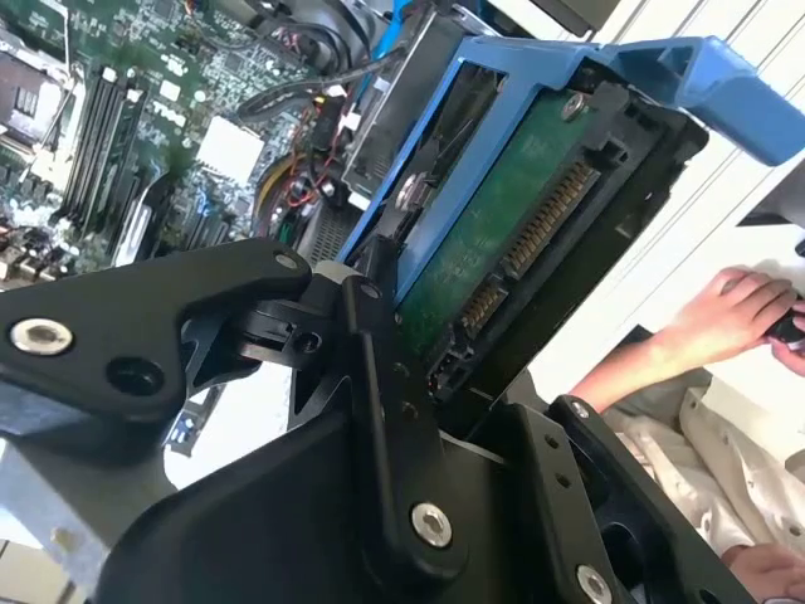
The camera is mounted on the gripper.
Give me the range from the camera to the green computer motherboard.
16.3 inches.
